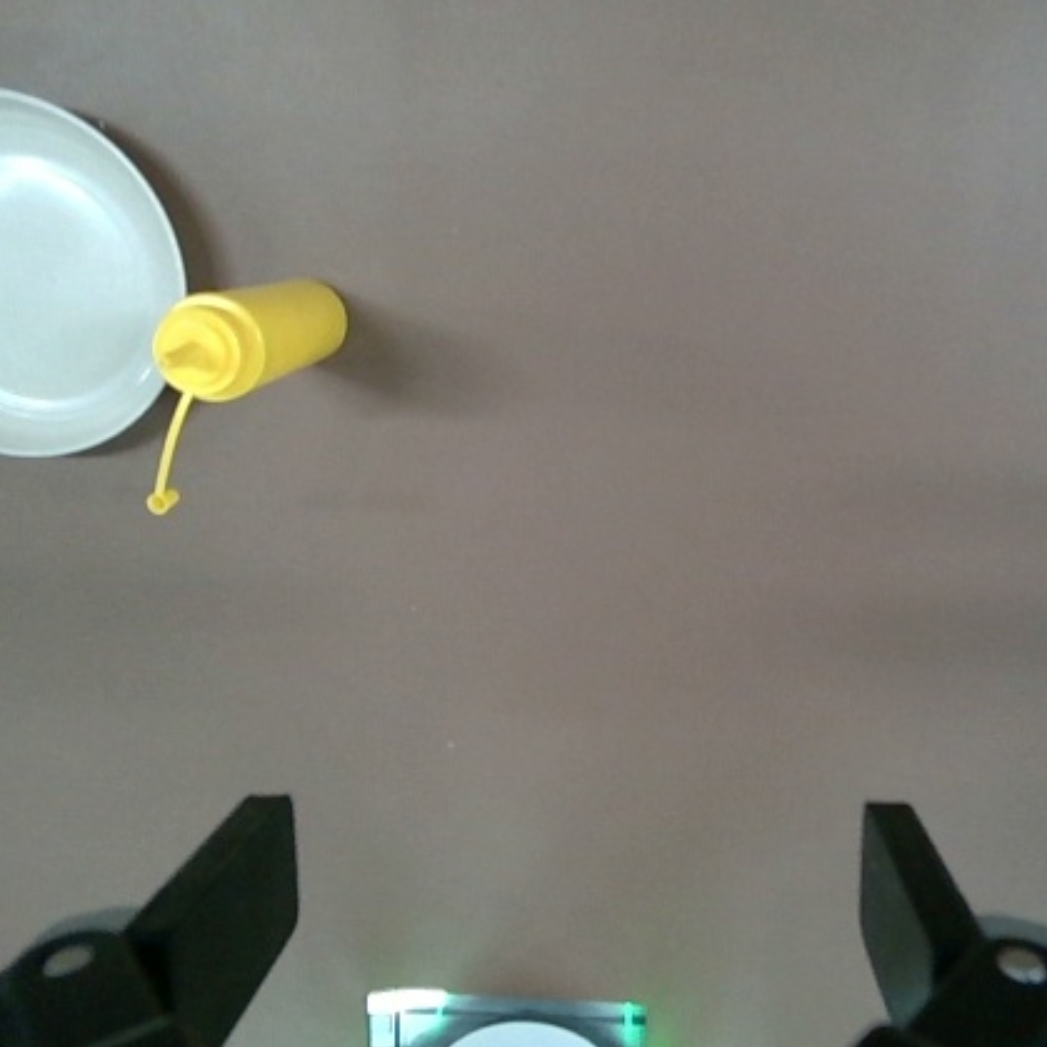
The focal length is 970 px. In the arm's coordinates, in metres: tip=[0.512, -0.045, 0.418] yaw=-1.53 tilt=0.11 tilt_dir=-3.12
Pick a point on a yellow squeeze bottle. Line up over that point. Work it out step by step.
Yellow squeeze bottle: at (226, 343)
Where the gripper would land: (626, 417)
Offset right in the image ≈ -0.168 m
Offset up in the image ≈ 0.059 m
Image right, in the arm's axes = (cos(yaw), sin(yaw)) = (cos(-1.53), sin(-1.53)) = (0.041, -0.999)
Image up, in the arm's axes = (-sin(yaw), cos(yaw)) = (0.999, 0.041)
Move = offset right · image right + offset up · image up = -0.168 · (0.041, -0.999) + 0.059 · (0.999, 0.041) = (0.052, 0.170) m
Target = tip + move = (0.512, -0.045) + (0.052, 0.170) = (0.564, 0.125) m
Distance to move = √(0.052² + 0.170²) = 0.178 m
Lined up before the move (within 0.02 m)? 0.178 ≥ 0.02, so no
